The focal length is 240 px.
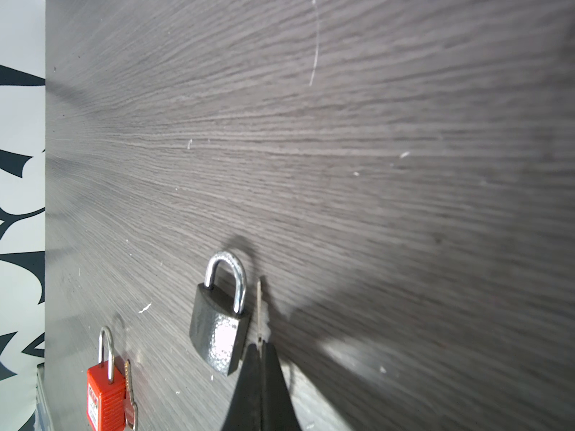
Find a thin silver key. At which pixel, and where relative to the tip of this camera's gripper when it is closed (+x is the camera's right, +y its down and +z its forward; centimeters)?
[259,309], offset (-0.1, -1.2, 1.3)

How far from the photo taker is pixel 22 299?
45.4 centimetres

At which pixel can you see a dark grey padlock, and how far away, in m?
[221, 328], 0.106 m

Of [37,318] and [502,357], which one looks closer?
[502,357]

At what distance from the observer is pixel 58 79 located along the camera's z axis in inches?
12.87

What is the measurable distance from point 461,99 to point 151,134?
0.575ft

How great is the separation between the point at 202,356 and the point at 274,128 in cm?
10.6

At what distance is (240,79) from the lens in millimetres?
115

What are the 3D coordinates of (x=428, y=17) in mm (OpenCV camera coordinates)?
(39, -52, 73)

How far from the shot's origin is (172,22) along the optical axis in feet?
0.485

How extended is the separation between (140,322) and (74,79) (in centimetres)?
30.1

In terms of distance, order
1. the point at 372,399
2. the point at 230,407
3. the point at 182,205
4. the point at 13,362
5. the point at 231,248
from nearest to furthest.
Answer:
the point at 230,407 → the point at 372,399 → the point at 231,248 → the point at 182,205 → the point at 13,362

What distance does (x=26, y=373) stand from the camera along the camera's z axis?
1.581 ft

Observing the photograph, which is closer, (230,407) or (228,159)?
(230,407)

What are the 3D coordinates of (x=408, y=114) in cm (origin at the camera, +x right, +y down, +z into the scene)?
(3.5, -2.8, 7.6)

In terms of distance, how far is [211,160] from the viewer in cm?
12.7

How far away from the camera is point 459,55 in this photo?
0.229 feet

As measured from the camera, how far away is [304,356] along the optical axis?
96mm

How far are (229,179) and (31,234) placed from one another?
0.606m
